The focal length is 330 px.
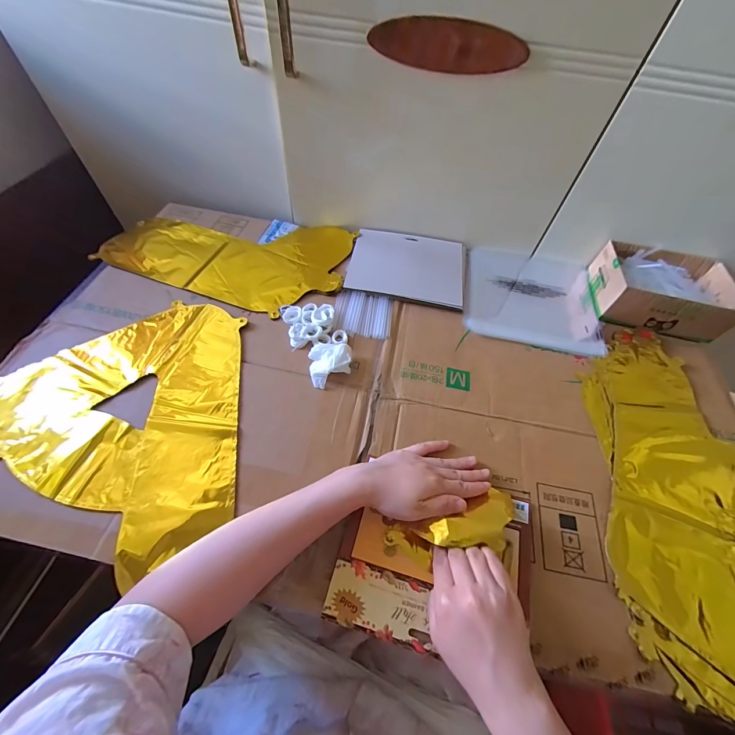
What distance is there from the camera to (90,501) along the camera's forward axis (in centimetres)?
35.1

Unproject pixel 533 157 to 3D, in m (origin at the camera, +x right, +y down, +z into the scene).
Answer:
(0.311, -0.394, 0.623)

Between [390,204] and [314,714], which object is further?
[390,204]

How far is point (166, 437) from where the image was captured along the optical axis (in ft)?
1.298

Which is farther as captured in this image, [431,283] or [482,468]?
[431,283]

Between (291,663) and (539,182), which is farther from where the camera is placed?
(539,182)

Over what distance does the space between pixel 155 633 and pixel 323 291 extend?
44.3cm

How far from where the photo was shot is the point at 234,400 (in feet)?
1.393

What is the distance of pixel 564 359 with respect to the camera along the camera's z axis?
1.649 ft

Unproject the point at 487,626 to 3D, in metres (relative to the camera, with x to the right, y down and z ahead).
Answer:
(0.096, 0.207, 0.266)

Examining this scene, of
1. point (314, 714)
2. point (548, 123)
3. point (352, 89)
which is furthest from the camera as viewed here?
point (548, 123)

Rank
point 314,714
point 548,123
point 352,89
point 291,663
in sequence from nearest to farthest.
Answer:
point 314,714, point 291,663, point 352,89, point 548,123

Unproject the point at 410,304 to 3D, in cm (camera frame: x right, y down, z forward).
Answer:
(7.1, -10.4, 54.7)

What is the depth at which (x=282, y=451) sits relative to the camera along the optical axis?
0.397 m

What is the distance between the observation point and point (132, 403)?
0.414 m

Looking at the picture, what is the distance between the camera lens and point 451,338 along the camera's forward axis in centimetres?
50.9

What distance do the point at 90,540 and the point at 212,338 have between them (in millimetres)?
259

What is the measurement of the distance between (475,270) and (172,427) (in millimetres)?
539

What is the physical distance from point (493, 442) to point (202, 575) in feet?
1.114

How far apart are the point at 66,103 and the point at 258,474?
0.821 metres

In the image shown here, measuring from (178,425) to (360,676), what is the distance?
0.373 meters

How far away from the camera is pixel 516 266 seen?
0.660 meters

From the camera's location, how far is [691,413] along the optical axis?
0.466m
